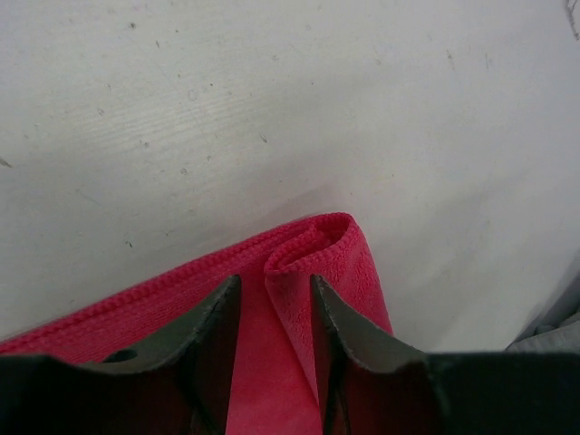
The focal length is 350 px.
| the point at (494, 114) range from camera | 274 mm |
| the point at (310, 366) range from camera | 193 mm |
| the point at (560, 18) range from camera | 304 mm |
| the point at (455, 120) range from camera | 252 mm |
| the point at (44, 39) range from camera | 132 mm |
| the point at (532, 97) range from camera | 298 mm |
